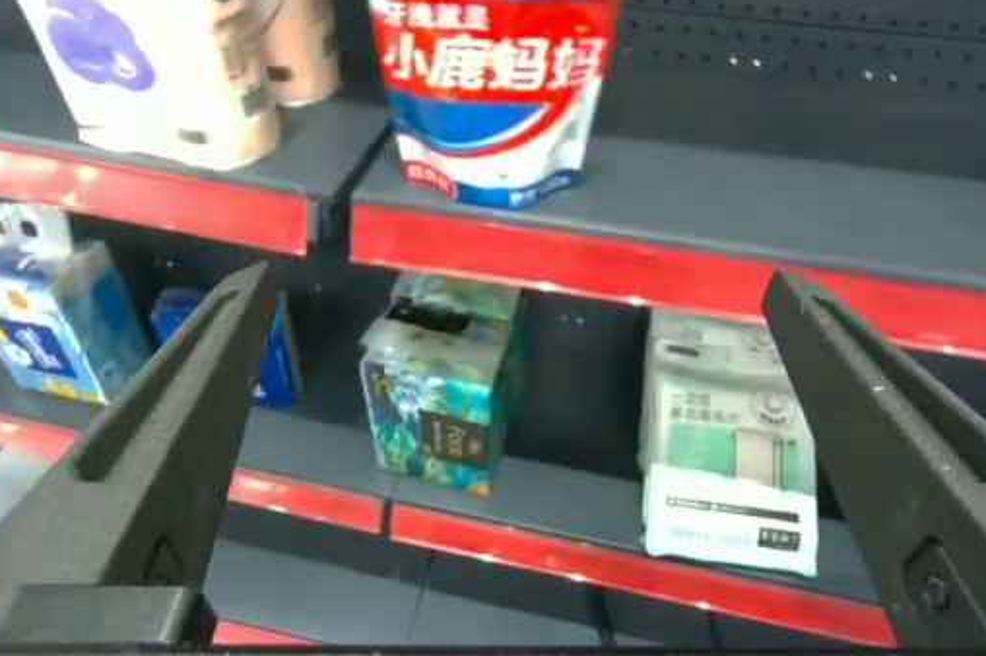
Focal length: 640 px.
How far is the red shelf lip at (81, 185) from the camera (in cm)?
48.9
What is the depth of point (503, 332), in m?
0.64
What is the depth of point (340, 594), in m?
0.93
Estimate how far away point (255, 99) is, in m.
0.44
